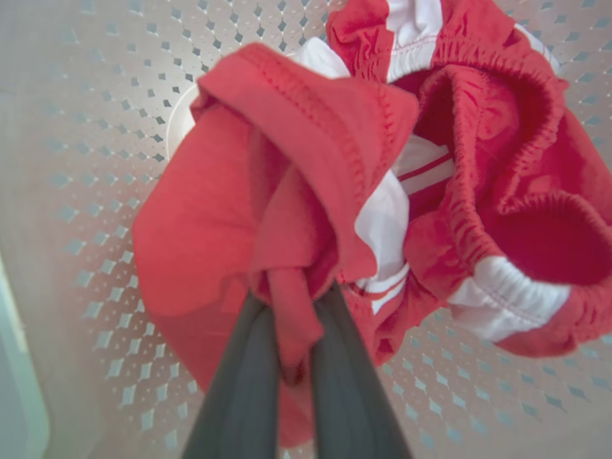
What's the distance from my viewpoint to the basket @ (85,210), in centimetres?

12.2 centimetres.

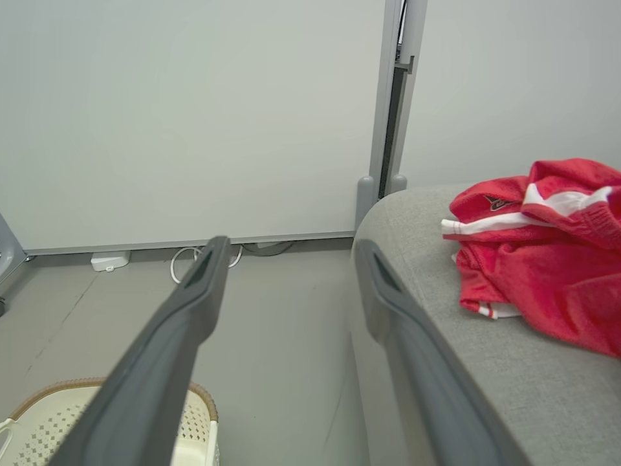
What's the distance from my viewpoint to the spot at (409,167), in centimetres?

77.2 centimetres.

